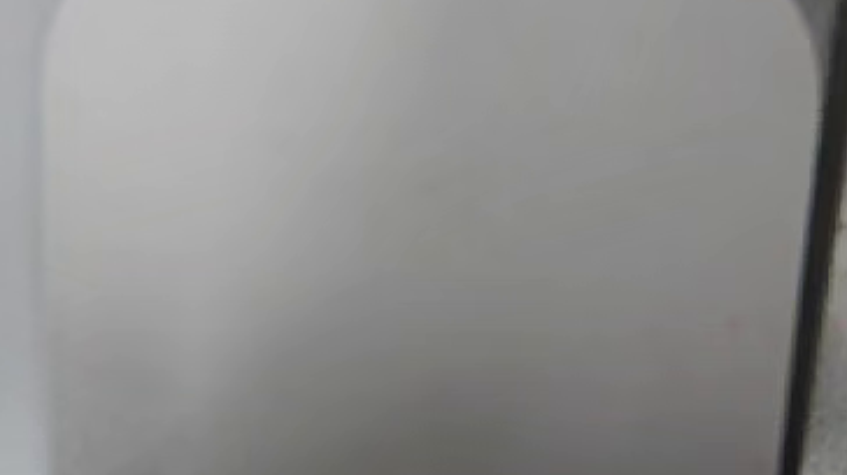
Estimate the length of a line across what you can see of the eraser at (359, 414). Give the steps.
Physical size ~ 5.9 cm
Edges: (54, 414), (783, 414)
Apparent size = 783 - 54 = 729 px
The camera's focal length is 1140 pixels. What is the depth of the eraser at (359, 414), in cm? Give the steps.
Depth = focal length * physical size / apparent size = 1140 * 5.9 / 729 = 9.2 cm
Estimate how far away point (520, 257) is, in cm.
8.9
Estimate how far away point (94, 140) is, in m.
0.09
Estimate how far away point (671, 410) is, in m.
0.09
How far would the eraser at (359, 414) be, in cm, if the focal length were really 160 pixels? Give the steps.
Depth = focal length * physical size / apparent size = 160 * 5.9 / 729 = 1.3 cm
